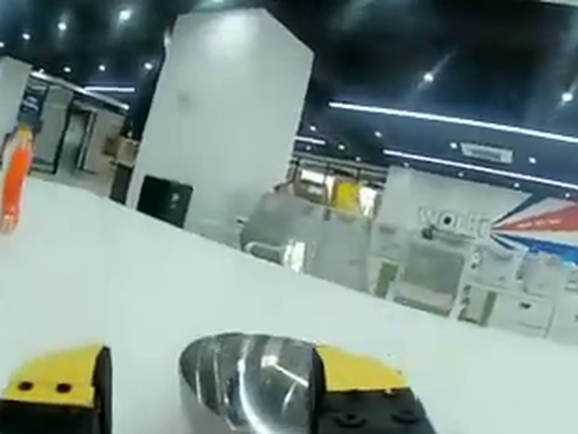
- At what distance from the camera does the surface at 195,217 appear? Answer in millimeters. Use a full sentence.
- Seen from the camera, the surface at 195,217 lies at a depth of 3100 mm.
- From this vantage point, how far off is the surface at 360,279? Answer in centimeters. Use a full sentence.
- From the lens, the surface at 360,279 is about 230.8 cm away.
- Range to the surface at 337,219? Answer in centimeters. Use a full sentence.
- The camera is separated from the surface at 337,219 by 244.8 cm.
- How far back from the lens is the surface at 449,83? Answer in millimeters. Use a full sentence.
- The surface at 449,83 sits 4125 mm from the camera.
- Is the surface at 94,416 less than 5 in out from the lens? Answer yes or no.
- yes
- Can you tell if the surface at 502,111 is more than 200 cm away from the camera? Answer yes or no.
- yes
